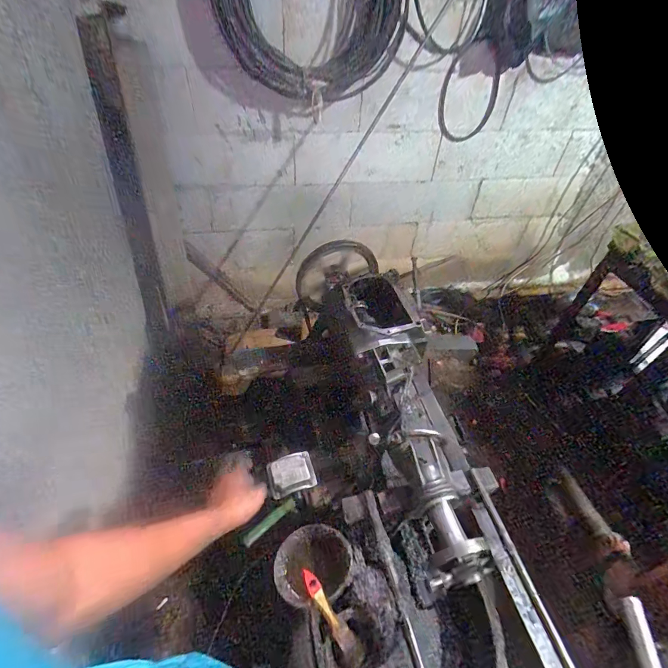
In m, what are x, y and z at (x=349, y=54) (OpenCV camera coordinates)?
(0.047, -0.835, 1.114)

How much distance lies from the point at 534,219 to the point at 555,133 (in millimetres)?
389

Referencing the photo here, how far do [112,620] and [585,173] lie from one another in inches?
86.94

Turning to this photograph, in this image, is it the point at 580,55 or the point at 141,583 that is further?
the point at 580,55

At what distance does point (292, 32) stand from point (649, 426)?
180.2cm

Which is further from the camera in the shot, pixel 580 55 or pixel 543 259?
pixel 543 259

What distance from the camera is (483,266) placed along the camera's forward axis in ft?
6.511

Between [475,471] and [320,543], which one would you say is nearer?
[320,543]

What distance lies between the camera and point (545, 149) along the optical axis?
1.595 m

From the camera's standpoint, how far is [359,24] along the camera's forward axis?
1.111 meters

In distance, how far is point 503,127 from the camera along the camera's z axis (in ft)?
4.896

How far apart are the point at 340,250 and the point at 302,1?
738 millimetres

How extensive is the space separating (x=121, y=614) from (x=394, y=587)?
40.6 cm

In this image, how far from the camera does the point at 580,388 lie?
1.581 meters

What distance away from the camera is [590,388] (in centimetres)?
155.7

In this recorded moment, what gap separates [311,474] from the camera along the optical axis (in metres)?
0.729

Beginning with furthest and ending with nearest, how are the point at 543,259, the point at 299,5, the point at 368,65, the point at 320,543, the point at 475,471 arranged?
the point at 543,259
the point at 368,65
the point at 299,5
the point at 475,471
the point at 320,543

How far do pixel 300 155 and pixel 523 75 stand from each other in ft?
2.847

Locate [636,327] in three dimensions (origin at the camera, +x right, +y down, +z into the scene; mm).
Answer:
(1232, -28, 1520)

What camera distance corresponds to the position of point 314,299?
1.077 meters

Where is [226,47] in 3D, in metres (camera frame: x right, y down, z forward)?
(-0.224, -0.600, 0.780)

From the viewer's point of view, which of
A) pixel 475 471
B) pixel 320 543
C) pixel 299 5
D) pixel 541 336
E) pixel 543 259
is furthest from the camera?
pixel 543 259

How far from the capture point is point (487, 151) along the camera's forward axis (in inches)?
60.99
